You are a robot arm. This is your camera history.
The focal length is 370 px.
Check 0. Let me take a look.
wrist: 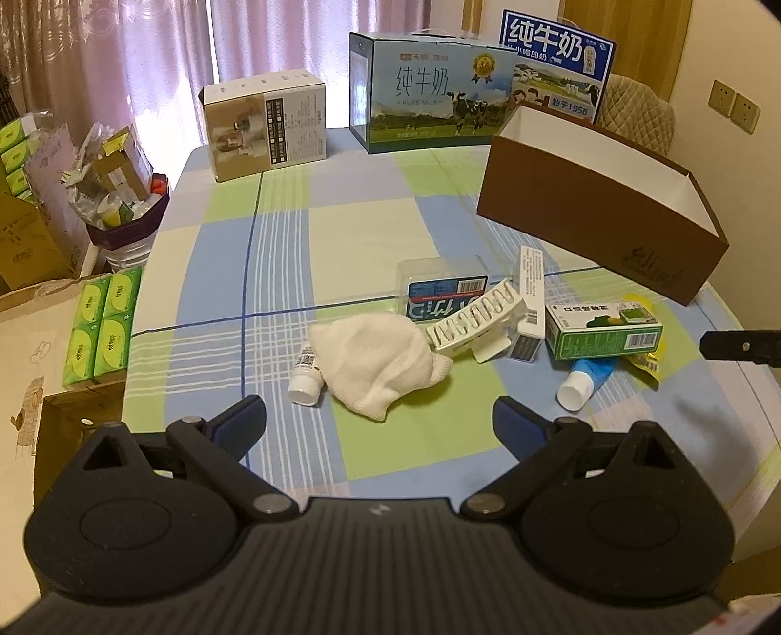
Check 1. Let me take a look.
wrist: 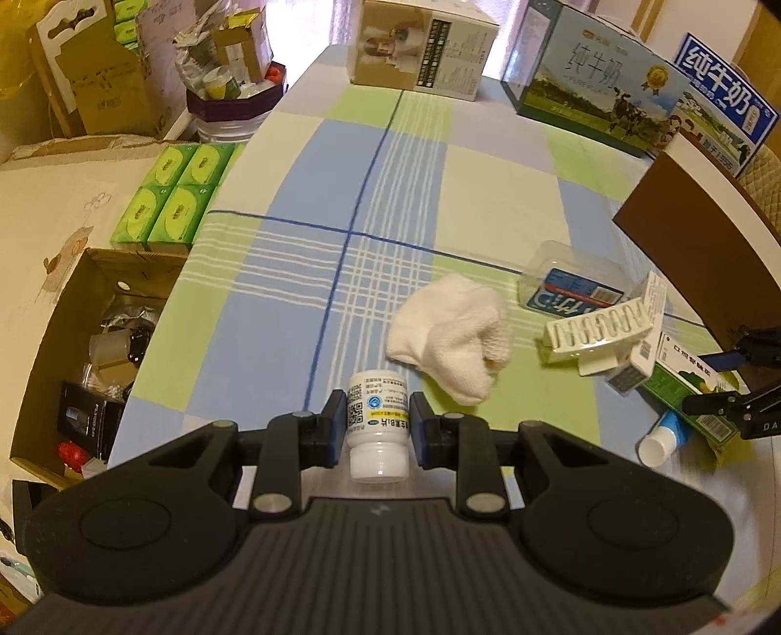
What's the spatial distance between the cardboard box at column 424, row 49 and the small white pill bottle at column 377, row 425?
I get 47.2 cm.

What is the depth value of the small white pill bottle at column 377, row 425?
Around 13.5 cm.

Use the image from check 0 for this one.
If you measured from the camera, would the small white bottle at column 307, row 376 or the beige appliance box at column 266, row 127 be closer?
That would be the small white bottle.

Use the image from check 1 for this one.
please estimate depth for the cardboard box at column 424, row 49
Depth: 39.1 cm.

